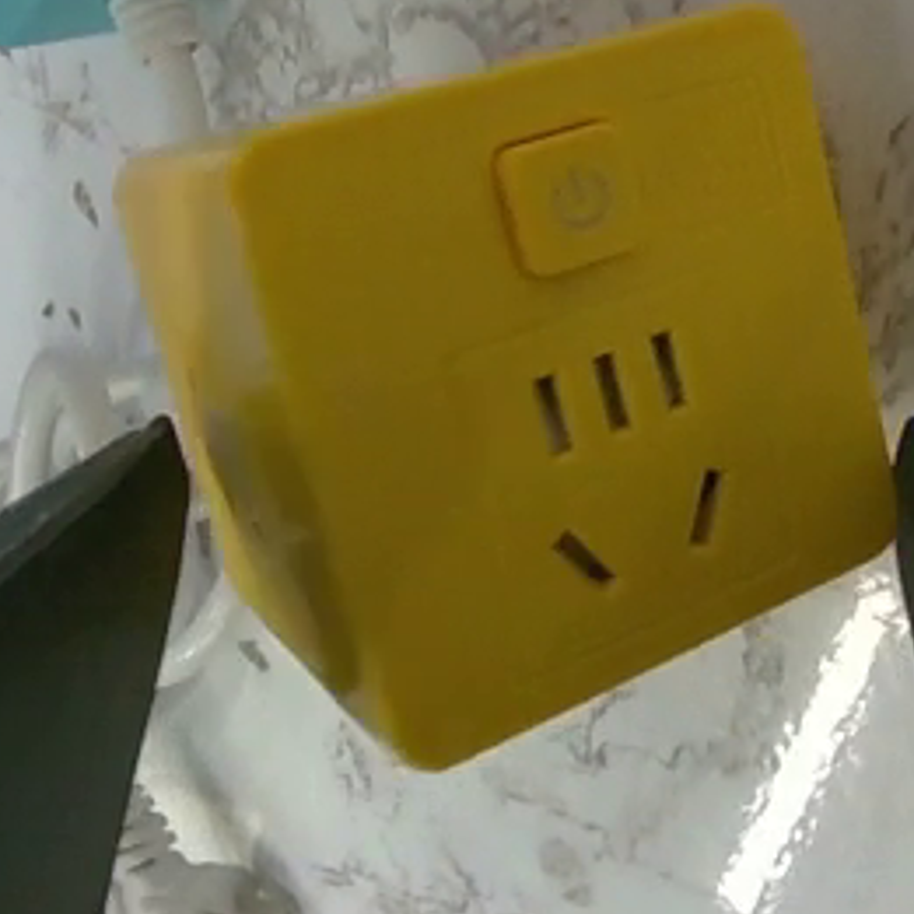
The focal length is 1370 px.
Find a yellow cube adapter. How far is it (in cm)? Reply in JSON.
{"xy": [509, 330], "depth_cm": 11.8}
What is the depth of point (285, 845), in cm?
31.9
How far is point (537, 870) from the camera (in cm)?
24.6
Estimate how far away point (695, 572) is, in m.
0.13
